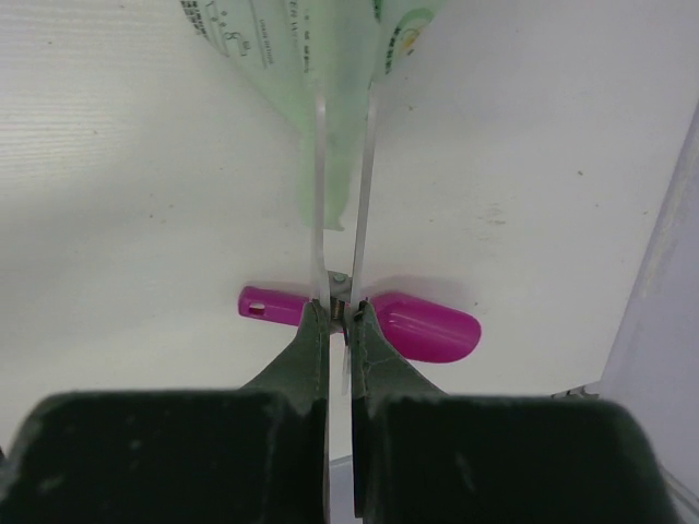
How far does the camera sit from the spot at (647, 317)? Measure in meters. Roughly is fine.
0.54
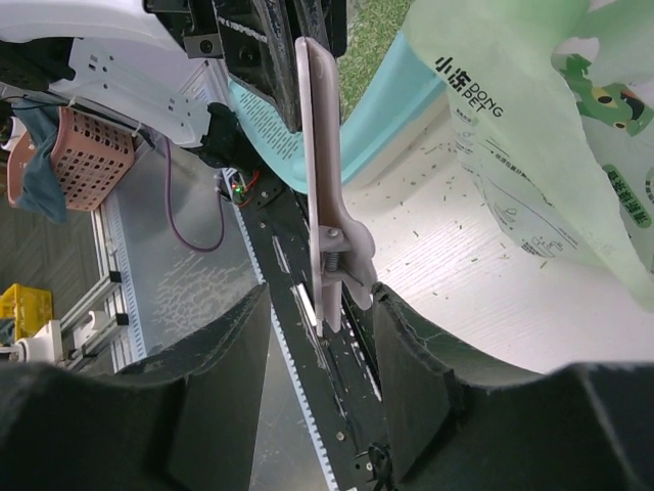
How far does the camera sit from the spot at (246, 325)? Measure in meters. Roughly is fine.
0.10
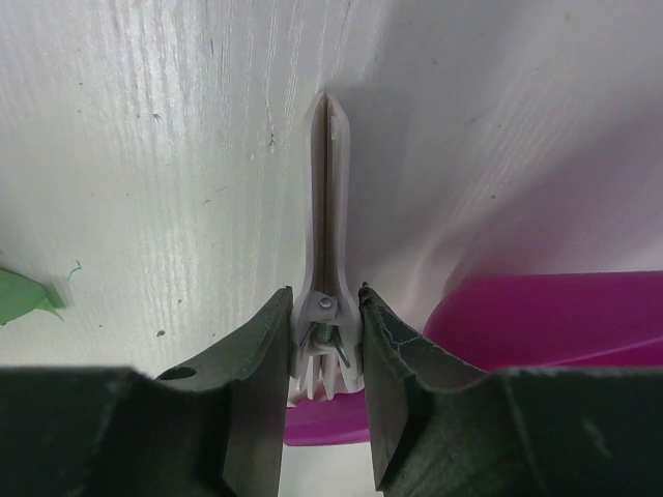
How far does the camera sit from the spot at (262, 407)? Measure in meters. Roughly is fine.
0.08
